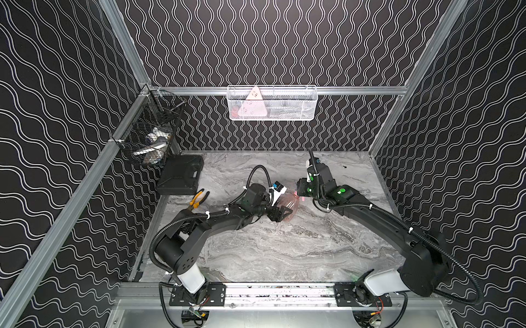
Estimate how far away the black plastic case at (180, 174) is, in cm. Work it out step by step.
Real size ~ 19.4 cm
Edges: (160, 174), (199, 174)
Apparent size = 199 - 160 = 39 px
Focal length ~ 200 px
Depth = focal length * real size / apparent size = 200 * 19.4 / 39 = 99.5 cm
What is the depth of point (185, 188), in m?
1.001
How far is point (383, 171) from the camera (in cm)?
117.4
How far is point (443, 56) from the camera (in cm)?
77.2
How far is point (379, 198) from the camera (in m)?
1.031
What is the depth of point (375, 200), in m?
1.020
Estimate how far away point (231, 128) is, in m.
1.148
